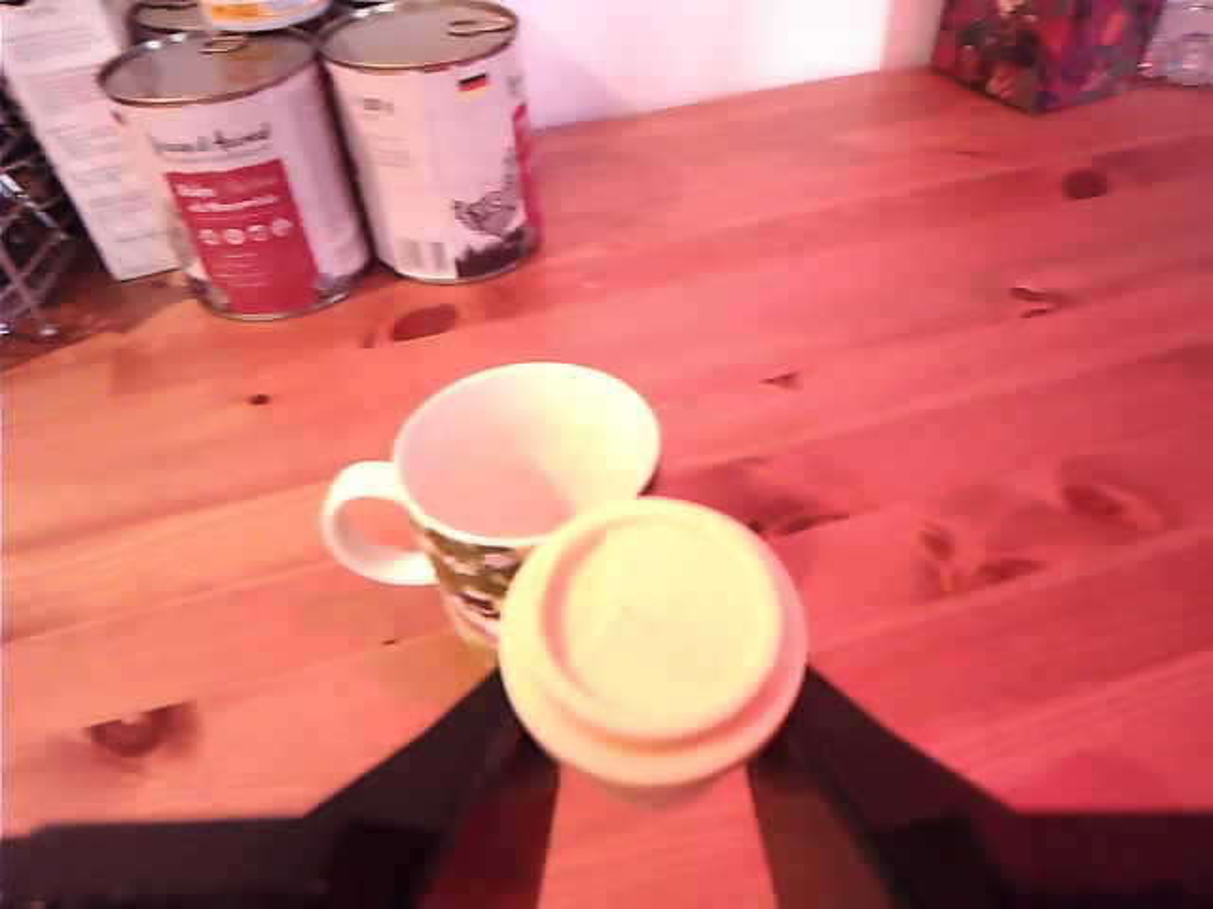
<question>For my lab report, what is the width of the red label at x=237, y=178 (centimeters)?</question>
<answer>In reality, the red label at x=237, y=178 is 5.4 centimeters wide.</answer>
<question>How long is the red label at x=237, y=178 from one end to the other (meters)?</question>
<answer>Judging from the image, the red label at x=237, y=178 is about 0.077 meters long.</answer>
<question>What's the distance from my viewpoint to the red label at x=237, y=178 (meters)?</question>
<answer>From the viewpoint of this photo, the red label at x=237, y=178 is 0.411 meters away.</answer>
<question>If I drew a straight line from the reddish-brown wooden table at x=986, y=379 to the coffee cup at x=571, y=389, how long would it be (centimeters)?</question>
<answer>A straight line from the reddish-brown wooden table at x=986, y=379 to the coffee cup at x=571, y=389 would be 23.0 centimeters long.</answer>
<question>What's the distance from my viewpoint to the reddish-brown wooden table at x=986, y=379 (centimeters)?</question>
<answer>Measured from the camera, the reddish-brown wooden table at x=986, y=379 is 39.9 centimeters away.</answer>
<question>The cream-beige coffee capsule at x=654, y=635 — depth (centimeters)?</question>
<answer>From where the picture was taken, the cream-beige coffee capsule at x=654, y=635 is about 9.4 centimeters away.</answer>
